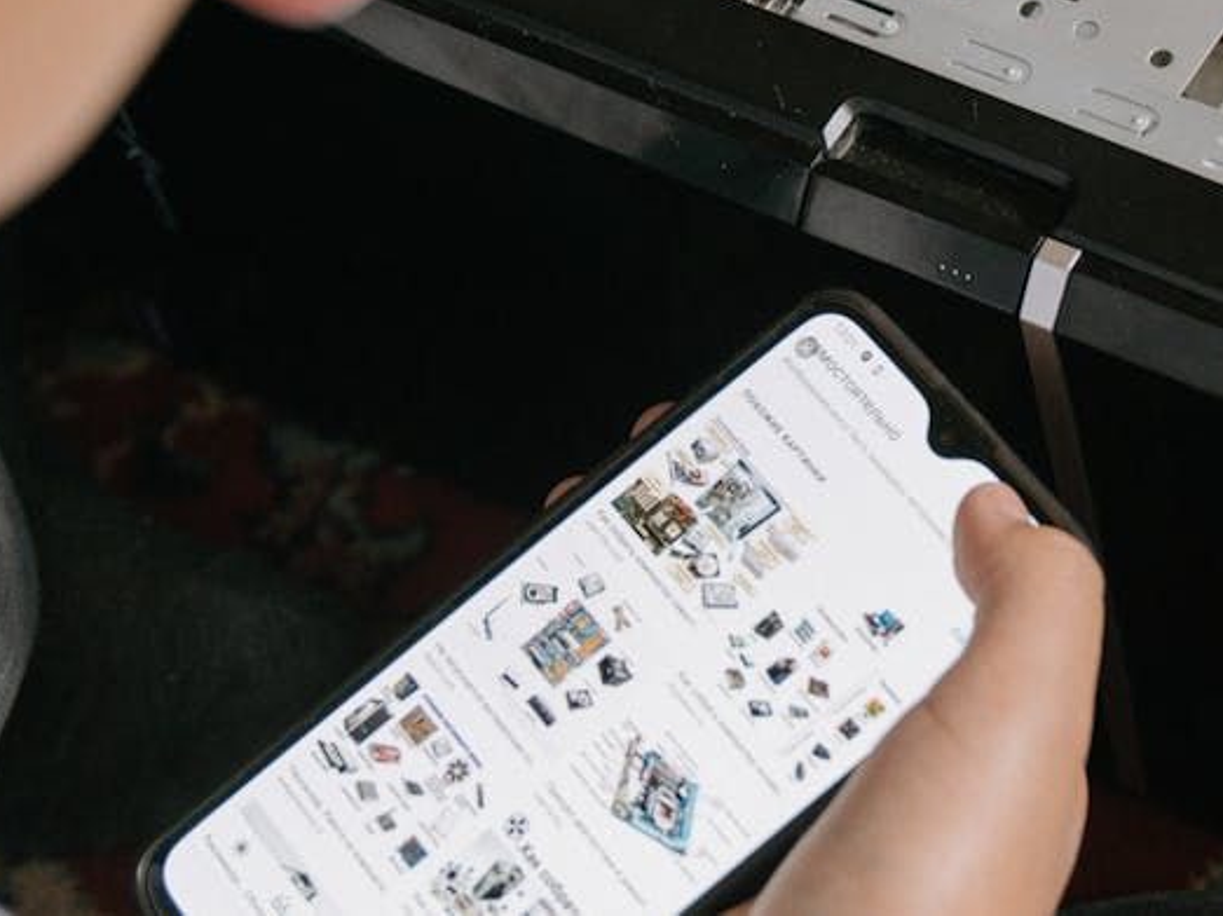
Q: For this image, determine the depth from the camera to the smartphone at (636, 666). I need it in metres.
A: 0.643 m
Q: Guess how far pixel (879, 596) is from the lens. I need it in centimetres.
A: 63.5 cm
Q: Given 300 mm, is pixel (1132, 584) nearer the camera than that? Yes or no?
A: No
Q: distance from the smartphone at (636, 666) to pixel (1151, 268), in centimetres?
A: 9.9 cm
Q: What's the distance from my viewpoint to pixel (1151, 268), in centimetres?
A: 60.0 cm
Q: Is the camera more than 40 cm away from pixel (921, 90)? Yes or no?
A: Yes
